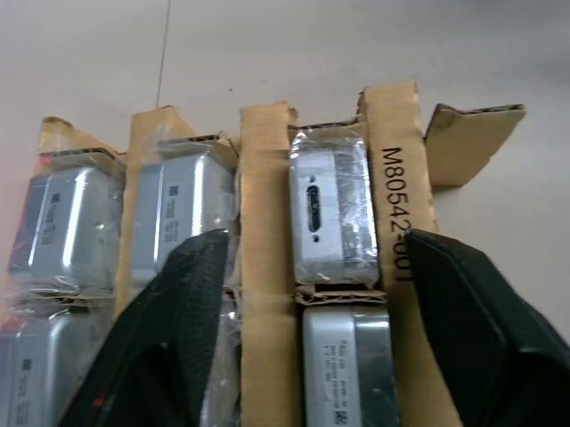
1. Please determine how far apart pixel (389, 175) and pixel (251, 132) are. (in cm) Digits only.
4.7
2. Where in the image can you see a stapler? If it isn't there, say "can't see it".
can't see it
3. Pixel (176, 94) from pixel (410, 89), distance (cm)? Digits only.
11.4
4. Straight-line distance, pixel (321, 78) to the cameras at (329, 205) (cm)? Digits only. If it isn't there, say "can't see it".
8.5
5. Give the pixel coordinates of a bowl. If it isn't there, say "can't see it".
can't see it
